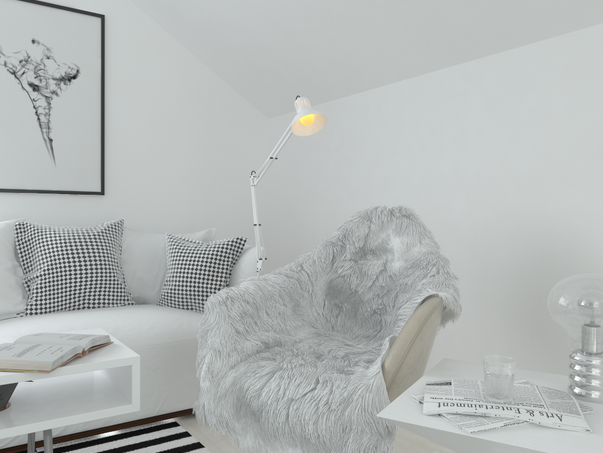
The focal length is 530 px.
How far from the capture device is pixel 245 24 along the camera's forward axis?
2893 mm

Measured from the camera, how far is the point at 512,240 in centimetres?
219

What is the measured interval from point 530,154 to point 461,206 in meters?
0.39

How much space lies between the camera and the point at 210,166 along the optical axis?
3.55 metres

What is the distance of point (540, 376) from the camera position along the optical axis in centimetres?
134

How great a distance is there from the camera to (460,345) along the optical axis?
2.41 metres

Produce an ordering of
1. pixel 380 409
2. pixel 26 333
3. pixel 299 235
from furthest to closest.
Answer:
pixel 299 235, pixel 26 333, pixel 380 409

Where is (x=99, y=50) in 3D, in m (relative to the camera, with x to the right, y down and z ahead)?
(-1.20, -1.04, 3.13)

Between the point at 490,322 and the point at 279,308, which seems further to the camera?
the point at 490,322

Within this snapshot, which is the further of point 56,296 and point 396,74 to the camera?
point 396,74

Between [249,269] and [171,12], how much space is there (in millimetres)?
1665

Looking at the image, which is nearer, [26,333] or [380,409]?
[380,409]

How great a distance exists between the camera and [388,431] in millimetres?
1354

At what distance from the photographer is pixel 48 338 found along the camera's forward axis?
1.56 metres

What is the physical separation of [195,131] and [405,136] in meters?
1.48

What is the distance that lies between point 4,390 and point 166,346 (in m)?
0.85

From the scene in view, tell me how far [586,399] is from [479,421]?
309mm

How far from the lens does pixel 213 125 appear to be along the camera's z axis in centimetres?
356

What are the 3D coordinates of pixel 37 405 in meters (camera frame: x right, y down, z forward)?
(-0.75, 0.51, 1.50)

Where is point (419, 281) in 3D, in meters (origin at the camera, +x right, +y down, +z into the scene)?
(0.40, 0.19, 1.80)

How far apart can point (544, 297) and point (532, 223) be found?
0.29 m

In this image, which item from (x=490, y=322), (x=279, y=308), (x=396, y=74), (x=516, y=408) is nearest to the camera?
(x=516, y=408)

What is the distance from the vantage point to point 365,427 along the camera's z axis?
4.38 feet
